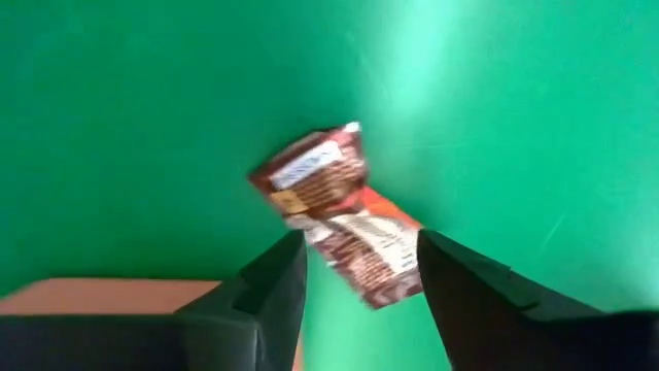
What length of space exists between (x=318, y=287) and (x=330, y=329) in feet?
0.124

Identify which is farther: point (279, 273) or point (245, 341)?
point (279, 273)

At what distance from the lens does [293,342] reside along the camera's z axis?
3.37 inches

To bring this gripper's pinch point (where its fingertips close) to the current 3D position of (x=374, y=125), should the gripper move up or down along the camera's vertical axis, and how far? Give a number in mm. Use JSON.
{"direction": "up", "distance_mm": 54}

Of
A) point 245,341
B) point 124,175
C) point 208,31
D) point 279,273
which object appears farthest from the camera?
point 124,175

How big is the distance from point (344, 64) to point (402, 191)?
0.082m

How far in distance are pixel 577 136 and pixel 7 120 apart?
331 mm

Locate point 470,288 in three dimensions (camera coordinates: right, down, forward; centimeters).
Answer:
(3.0, 2.2, 7.4)

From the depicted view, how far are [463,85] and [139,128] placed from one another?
0.612 ft

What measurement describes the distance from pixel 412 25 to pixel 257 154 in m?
0.111

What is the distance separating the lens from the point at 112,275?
22.6 centimetres

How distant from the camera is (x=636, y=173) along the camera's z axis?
0.667 feet

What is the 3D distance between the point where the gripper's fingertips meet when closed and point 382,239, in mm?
77

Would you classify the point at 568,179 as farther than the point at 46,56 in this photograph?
Yes

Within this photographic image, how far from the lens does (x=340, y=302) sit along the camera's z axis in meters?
0.234

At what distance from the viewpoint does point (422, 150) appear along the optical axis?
19.8 cm

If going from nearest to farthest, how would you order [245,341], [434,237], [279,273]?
[245,341], [279,273], [434,237]

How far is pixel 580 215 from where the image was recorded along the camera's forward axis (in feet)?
0.699

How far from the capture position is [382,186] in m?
0.205

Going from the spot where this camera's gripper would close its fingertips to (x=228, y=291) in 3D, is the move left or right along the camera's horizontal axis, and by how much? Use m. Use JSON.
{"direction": "left", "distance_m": 0.031}

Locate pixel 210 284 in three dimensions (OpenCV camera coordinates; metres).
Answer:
(-0.080, 0.063, 0.216)

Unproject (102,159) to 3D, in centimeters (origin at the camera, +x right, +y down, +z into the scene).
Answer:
(-13.9, -1.7, 19.8)

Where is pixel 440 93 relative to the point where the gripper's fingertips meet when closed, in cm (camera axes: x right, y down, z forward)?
(4.9, -7.1, 7.7)

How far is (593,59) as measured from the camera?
181 mm

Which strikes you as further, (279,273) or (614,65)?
(614,65)

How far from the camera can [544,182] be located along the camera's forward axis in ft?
0.673

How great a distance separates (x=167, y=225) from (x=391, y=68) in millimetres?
168
